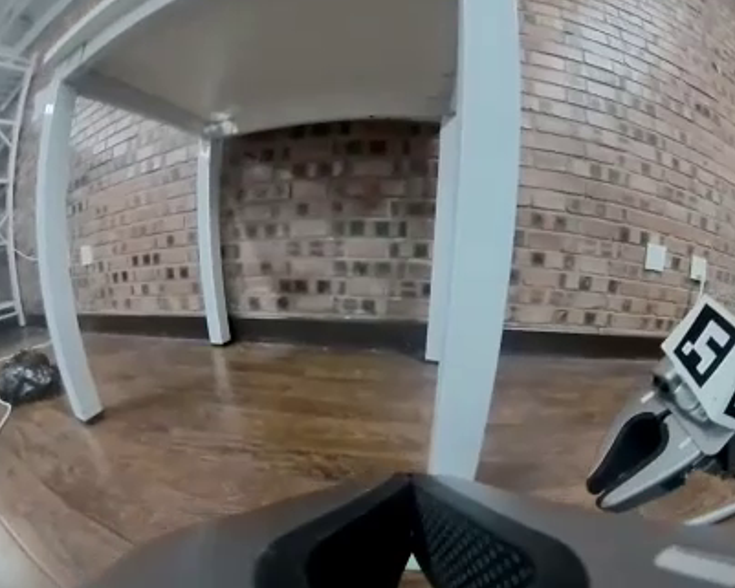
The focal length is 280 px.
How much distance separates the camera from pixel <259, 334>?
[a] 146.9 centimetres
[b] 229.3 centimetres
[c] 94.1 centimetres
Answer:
c
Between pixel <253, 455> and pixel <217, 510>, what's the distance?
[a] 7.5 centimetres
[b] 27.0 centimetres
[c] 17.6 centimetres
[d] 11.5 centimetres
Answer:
d
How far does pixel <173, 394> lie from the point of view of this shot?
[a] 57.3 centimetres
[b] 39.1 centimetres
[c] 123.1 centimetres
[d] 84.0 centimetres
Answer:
a
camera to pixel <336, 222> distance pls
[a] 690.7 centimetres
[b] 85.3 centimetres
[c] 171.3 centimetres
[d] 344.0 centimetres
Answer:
b
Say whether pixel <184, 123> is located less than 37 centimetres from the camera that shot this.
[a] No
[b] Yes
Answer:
a
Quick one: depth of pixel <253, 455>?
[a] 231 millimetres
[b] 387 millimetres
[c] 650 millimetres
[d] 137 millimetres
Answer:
b
